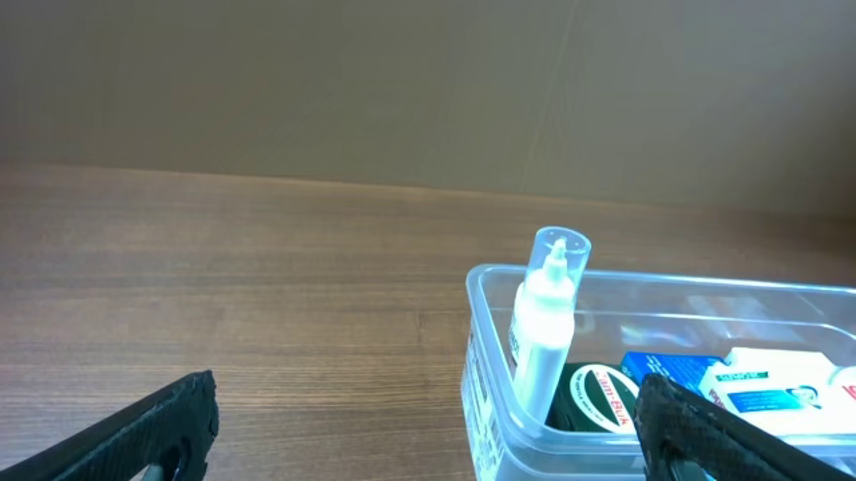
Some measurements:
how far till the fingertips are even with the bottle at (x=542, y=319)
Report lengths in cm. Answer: 12.1
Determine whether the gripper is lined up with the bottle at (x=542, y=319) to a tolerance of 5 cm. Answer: No
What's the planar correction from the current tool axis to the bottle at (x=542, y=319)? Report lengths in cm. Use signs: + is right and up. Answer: (+6.1, -6.9)
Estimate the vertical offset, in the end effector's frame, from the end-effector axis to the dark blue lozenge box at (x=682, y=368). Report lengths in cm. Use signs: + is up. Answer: -15.2
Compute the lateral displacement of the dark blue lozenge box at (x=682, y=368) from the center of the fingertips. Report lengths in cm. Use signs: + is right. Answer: +18.8
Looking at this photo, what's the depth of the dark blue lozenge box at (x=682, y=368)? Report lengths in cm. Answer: 31.9
